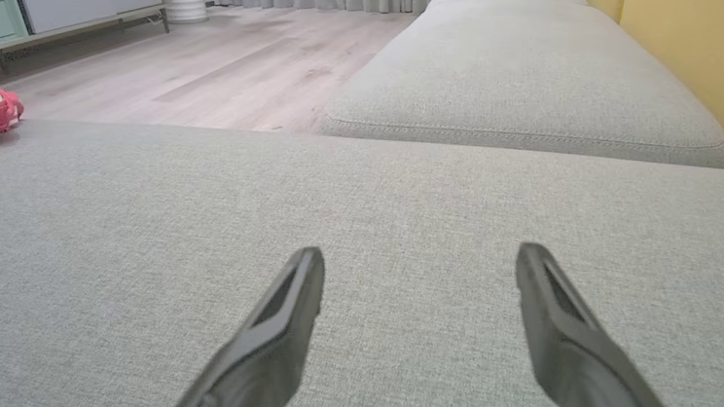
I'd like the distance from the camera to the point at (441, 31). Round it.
95 cm

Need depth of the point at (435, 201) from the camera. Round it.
32 cm

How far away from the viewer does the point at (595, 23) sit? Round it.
106 cm

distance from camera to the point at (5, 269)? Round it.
29 cm

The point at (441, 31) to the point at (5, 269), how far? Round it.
84 cm

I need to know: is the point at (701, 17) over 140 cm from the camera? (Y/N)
N

